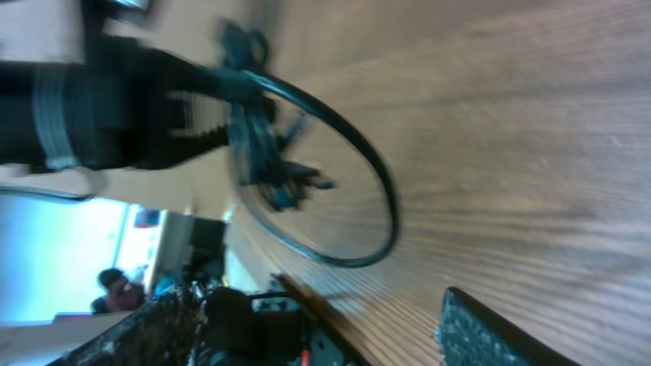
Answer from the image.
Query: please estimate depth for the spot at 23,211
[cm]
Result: approx. 310.5 centimeters
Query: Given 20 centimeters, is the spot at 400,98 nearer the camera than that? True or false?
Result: false
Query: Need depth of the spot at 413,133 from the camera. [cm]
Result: approx. 37.4 centimeters
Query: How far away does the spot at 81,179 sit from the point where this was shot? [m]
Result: approx. 0.755 meters
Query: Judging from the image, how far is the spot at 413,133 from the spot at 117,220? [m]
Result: approx. 3.834 meters
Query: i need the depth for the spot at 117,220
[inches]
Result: approx. 135.4 inches
